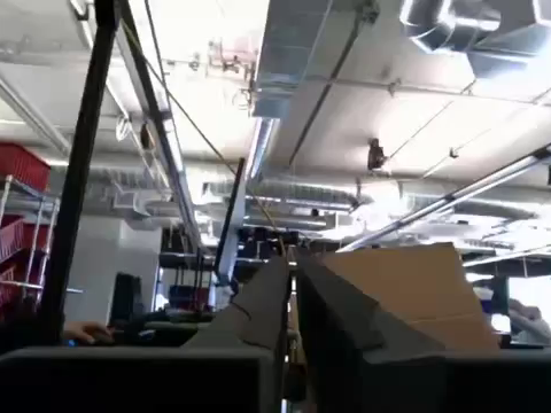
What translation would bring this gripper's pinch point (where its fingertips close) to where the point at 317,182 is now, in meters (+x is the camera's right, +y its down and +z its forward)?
(0.433, -0.268, 3.887)

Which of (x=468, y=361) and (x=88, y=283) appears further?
(x=88, y=283)

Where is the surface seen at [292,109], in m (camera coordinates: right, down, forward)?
(0.129, -0.788, 3.046)

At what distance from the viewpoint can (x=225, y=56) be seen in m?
2.498

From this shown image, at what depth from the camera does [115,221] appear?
4276 mm

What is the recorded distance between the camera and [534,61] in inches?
82.31

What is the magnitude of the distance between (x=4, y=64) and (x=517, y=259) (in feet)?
18.761

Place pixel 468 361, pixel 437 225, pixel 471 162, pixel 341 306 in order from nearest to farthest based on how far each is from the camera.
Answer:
1. pixel 468 361
2. pixel 341 306
3. pixel 471 162
4. pixel 437 225

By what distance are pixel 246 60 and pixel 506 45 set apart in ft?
4.955

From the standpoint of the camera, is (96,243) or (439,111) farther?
(96,243)

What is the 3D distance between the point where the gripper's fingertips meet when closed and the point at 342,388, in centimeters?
4.7

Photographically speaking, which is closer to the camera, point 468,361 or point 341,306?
point 468,361

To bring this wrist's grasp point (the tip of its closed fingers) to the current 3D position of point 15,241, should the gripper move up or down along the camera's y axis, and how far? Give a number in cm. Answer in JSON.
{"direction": "down", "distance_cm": 16.8}

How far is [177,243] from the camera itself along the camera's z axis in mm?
4405

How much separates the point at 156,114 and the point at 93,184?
84.18 inches

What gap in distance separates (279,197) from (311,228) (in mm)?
757

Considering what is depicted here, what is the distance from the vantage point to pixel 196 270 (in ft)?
14.173

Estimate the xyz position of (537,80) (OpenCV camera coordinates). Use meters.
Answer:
(1.799, -0.865, 2.647)

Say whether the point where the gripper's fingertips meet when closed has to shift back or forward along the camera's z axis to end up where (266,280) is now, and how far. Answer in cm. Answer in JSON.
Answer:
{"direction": "back", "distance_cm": 2.5}

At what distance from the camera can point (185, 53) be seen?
8.096 feet

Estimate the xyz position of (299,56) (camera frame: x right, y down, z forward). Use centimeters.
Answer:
(13.2, -86.3, 215.5)

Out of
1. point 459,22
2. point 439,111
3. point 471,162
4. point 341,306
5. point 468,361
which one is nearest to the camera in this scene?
point 468,361

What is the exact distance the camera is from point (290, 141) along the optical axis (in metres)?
3.465

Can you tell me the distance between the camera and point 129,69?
175.3cm

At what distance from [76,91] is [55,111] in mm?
349

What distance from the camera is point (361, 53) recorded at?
250.7 centimetres

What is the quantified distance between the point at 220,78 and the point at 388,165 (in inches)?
77.12
